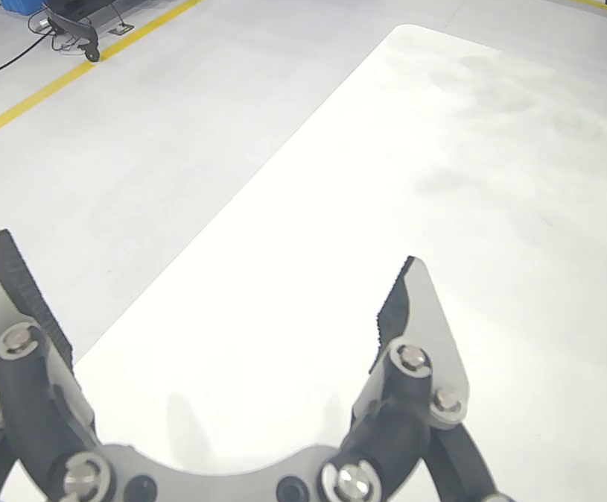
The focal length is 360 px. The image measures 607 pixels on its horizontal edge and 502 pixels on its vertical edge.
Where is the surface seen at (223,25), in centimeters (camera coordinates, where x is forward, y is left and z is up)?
(192.7, 43.9, 128.1)

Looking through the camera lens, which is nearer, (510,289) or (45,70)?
(510,289)

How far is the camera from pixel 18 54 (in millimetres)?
1667

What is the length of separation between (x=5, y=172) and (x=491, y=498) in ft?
5.457

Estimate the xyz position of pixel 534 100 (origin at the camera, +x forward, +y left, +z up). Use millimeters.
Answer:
(565, -327, 215)

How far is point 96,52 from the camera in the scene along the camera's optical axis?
1.614 meters

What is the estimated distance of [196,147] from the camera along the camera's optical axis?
133.7 centimetres

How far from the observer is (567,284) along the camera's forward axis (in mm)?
391

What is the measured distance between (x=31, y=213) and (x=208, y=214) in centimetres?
63.9

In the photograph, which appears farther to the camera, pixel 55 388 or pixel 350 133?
pixel 350 133

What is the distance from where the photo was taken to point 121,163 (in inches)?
49.32

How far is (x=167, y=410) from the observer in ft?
0.856

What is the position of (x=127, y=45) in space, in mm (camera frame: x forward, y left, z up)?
(1759, 944, 1139)

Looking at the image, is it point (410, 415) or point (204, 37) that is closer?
point (410, 415)

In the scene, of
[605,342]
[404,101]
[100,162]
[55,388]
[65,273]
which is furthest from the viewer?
[100,162]

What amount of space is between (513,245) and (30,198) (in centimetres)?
139.8

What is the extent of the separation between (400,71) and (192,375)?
529mm

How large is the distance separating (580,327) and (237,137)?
125.6 centimetres

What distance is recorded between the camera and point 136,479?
0.056m

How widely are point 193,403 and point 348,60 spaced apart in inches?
72.94

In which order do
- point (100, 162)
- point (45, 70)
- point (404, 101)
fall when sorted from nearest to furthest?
point (404, 101) → point (100, 162) → point (45, 70)

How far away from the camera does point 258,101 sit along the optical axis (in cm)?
153.7

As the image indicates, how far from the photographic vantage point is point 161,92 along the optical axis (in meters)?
1.526
